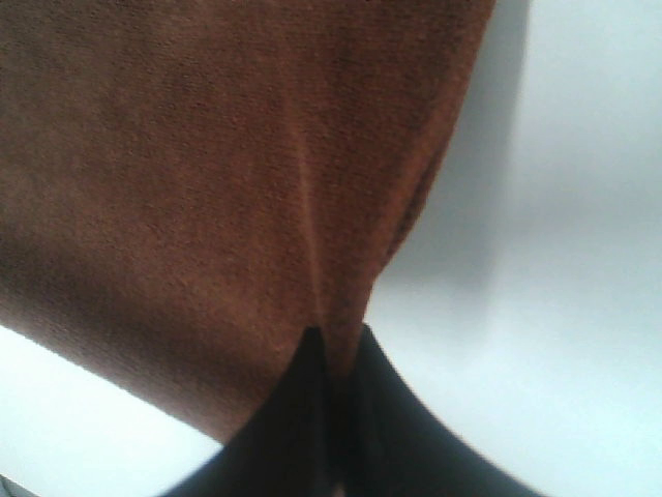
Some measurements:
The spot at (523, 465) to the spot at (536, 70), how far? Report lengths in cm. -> approximately 11.8 centimeters
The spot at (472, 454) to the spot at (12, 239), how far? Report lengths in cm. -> approximately 16.2 centimeters
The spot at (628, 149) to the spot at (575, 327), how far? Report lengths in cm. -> approximately 4.9 centimeters
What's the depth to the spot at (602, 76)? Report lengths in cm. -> approximately 11.6 centimeters
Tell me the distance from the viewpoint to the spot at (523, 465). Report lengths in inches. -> approximately 6.4 inches
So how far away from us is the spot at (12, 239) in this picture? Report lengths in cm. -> approximately 17.2 centimeters
